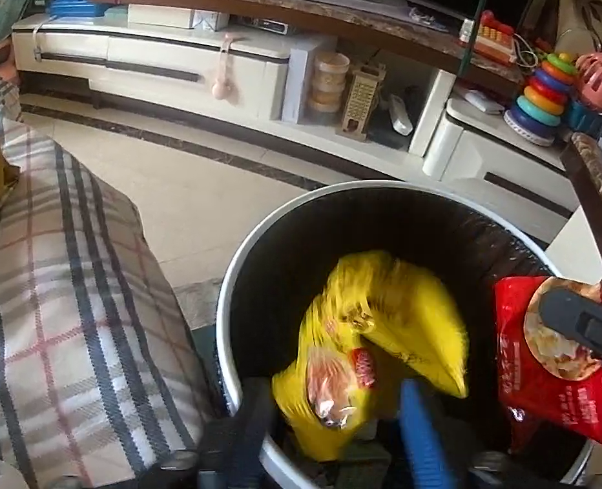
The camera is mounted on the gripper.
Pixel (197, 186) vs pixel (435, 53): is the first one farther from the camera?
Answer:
Yes.
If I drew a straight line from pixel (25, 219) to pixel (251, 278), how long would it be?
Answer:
6.0 in.
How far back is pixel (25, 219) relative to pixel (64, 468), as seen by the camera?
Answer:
3.3 in.
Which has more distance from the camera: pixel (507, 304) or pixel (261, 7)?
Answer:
Pixel (261, 7).
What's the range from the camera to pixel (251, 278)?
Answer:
7.5 in.
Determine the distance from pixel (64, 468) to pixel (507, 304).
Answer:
8.2 in.
